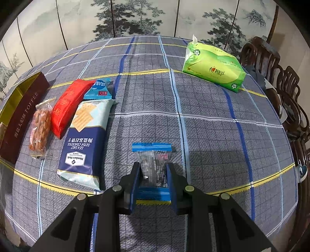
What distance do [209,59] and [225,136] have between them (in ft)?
0.491

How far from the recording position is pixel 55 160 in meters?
0.123

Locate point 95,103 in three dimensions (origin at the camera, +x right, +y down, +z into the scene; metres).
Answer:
(-0.080, -0.043, 0.151)

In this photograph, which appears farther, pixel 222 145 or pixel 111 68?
pixel 111 68

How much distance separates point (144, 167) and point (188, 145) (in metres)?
0.062

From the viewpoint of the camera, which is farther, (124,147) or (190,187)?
(124,147)

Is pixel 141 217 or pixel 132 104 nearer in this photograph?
pixel 141 217

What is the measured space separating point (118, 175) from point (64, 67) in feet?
1.250

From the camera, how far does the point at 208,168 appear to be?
0.129m

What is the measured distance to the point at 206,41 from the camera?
73.8 cm

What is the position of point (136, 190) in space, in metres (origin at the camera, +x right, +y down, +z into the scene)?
(-0.013, 0.045, 0.087)

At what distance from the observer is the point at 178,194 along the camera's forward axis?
0.072 meters

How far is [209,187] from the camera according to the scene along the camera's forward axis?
11.8 centimetres

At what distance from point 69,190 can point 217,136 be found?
0.210 metres

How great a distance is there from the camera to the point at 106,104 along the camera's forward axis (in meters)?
0.153

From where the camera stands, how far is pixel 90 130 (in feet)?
0.429

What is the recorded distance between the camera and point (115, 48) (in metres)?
0.298

